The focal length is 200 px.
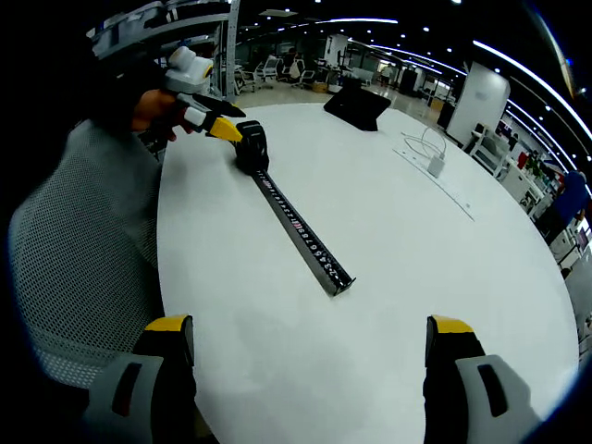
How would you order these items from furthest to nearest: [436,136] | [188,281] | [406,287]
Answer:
[436,136] > [406,287] > [188,281]

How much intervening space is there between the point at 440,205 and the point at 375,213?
0.601 feet

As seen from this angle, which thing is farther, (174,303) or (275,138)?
(275,138)

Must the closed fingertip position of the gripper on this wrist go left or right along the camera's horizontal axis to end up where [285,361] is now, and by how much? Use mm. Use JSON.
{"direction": "left", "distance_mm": 21}

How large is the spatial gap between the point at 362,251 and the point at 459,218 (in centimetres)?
27.4

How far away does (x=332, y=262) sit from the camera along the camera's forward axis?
0.715 ft

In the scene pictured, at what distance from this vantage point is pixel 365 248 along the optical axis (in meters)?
0.25

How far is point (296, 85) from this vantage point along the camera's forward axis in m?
4.14

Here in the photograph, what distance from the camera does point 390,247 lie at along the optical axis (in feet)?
0.85

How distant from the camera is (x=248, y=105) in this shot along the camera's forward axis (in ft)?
9.12

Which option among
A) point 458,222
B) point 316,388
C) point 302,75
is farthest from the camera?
point 302,75

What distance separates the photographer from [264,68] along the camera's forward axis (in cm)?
350.1

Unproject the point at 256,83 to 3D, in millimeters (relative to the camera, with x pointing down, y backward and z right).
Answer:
(-3520, -3764, -1136)

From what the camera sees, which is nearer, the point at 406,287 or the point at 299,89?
the point at 406,287

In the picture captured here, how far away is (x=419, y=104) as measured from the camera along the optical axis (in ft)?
14.06

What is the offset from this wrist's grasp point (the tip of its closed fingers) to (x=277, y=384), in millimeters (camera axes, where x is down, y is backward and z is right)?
(87, -16, -28)

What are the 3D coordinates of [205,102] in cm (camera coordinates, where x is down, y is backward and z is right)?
(-22.7, -27.0, -17.6)

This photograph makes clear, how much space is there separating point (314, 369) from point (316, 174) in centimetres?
30.7

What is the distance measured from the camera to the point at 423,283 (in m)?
0.22

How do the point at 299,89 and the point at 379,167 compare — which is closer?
the point at 379,167

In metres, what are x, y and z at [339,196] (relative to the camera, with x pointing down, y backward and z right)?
(-0.051, -0.317, 0.059)

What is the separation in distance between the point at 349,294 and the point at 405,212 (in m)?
0.19

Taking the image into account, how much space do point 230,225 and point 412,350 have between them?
28.1 centimetres

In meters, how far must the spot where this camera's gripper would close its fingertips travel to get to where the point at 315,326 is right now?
0.07

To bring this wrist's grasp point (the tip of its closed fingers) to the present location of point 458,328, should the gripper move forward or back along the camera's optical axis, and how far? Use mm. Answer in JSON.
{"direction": "back", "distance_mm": 56}

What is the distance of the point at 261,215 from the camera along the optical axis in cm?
27.4

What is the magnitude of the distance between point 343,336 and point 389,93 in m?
6.26
